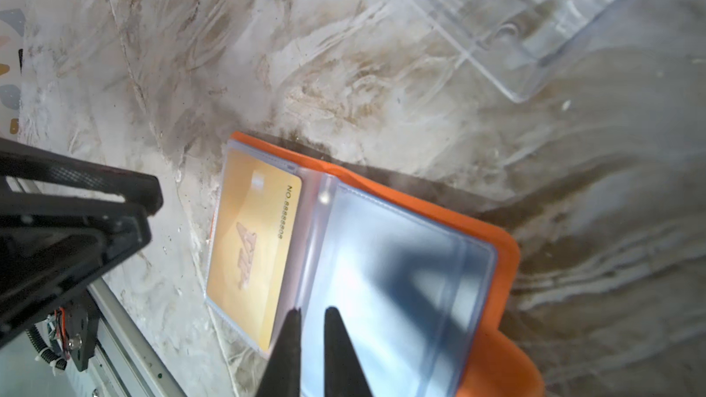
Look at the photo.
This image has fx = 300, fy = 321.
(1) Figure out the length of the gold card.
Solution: 3 in
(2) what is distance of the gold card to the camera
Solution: 6 in
